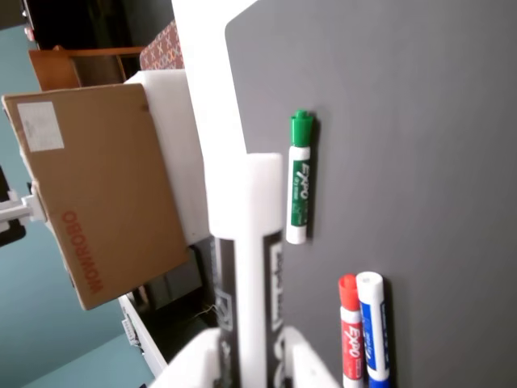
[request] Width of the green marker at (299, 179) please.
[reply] around 1.7 cm
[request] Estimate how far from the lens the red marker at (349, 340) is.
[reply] around 24.1 cm
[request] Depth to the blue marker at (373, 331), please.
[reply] around 21.7 cm
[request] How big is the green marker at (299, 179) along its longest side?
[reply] around 12.1 cm
